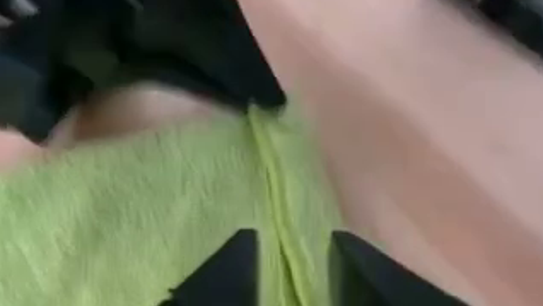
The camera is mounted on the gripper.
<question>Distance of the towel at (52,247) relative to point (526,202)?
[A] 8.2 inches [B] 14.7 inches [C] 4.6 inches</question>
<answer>A</answer>
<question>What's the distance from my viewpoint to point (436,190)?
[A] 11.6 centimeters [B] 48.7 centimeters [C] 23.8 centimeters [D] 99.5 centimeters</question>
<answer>C</answer>
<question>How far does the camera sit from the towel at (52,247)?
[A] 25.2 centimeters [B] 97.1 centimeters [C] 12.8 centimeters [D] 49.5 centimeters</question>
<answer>A</answer>
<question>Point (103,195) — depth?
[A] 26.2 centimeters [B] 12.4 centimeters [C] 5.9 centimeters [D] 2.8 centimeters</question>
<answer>A</answer>
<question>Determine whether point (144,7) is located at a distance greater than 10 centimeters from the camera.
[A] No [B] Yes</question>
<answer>B</answer>
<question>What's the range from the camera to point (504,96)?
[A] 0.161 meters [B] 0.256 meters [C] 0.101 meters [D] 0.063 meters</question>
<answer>B</answer>
